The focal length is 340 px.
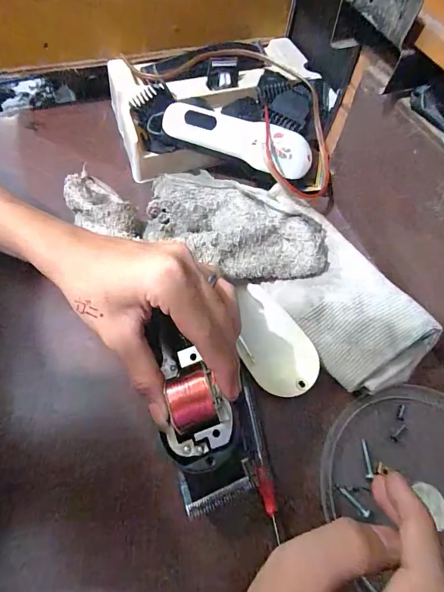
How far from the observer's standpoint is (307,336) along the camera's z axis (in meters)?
0.278

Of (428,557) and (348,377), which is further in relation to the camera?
(348,377)

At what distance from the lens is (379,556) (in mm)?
182

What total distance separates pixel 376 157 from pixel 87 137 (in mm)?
310

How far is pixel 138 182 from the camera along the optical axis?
1.124 ft

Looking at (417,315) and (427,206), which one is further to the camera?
(417,315)

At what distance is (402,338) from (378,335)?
0.70 inches

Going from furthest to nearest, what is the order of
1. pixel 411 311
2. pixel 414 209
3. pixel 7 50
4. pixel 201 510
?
pixel 7 50 > pixel 411 311 > pixel 414 209 > pixel 201 510

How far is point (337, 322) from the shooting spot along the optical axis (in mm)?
275

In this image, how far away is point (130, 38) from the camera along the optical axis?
0.354m

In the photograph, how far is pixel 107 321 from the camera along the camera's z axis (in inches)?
8.32

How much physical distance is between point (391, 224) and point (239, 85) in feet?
0.712

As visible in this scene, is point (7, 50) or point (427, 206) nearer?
point (427, 206)

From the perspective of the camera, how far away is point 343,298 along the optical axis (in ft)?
0.933

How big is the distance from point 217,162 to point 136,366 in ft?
0.724

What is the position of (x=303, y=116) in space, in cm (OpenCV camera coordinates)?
(8.5, -18.9, 33.0)

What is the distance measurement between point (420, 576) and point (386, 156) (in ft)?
0.808

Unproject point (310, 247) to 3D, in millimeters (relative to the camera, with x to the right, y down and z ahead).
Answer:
(73, -43, 280)

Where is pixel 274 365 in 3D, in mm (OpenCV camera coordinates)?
(38, 48, 270)

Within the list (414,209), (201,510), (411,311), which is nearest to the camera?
(201,510)

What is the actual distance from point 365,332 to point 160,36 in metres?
0.394

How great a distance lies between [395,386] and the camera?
0.270 m

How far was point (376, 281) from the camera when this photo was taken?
0.951ft
